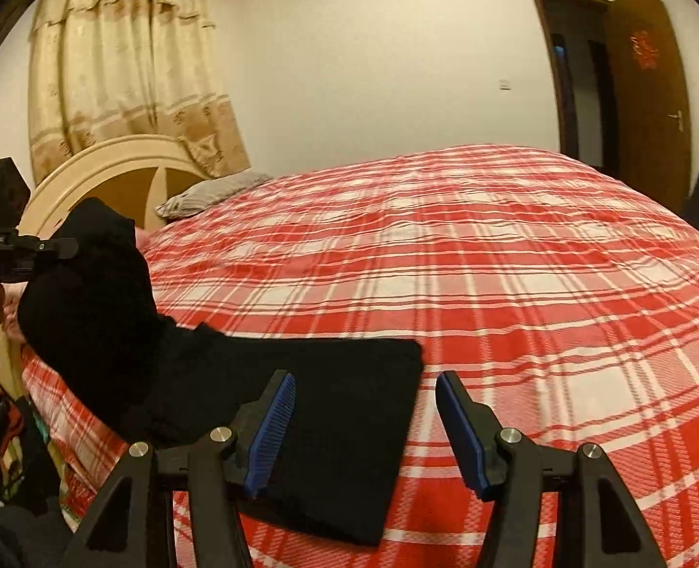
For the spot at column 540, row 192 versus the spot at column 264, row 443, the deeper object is the spot at column 540, row 192.
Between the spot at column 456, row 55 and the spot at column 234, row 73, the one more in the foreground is the spot at column 456, row 55.
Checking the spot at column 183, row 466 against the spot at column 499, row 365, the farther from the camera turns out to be the spot at column 499, row 365.
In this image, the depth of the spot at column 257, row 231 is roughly 27 inches.
